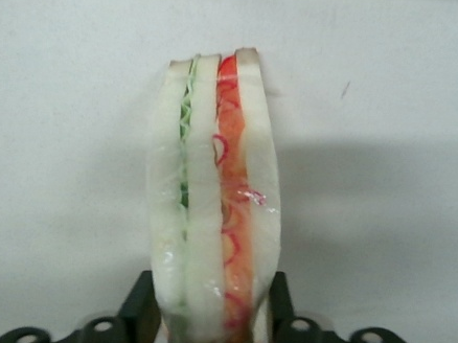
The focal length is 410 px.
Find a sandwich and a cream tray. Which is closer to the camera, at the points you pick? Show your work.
Sandwich: at (213, 220), depth ≈ 14.2 cm
Cream tray: at (431, 114), depth ≈ 22.4 cm
Comparison: 14.2 < 22.4
Answer: sandwich
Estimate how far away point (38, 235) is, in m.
0.22
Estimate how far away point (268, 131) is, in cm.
16.4
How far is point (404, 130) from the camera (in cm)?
22.4
